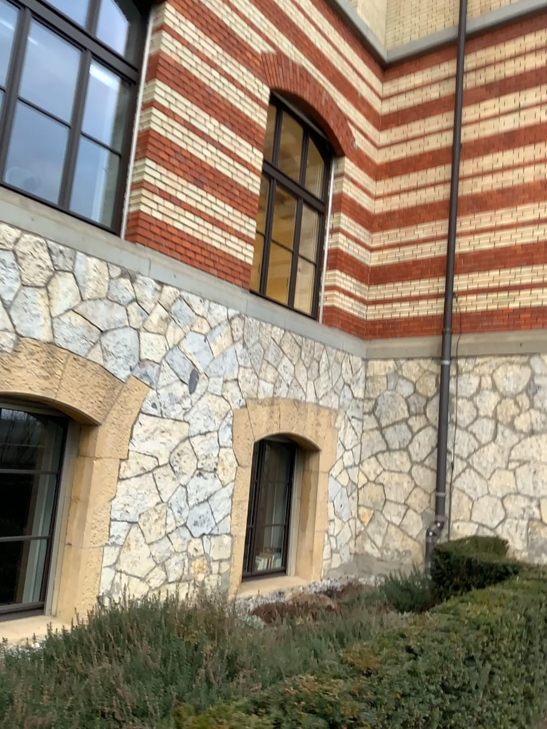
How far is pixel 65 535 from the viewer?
4.81 metres

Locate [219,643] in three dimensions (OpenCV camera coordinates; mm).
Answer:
(-277, 1501, 3152)

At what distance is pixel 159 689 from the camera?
266 cm

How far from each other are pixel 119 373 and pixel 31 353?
2.69ft

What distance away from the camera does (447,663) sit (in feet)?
7.49

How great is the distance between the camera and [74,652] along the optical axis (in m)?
3.06

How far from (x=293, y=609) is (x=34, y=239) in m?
3.29

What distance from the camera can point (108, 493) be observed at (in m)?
4.86

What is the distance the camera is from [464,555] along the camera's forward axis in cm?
475

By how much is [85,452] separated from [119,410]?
0.44 metres

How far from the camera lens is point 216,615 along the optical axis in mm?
3453

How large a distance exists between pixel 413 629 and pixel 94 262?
359 centimetres

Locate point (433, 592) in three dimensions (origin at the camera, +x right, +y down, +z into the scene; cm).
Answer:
(127, 187, 478)

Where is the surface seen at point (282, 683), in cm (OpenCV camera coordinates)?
(3, 101, 185)

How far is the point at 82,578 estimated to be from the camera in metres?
4.73

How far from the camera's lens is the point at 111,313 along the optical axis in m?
4.92
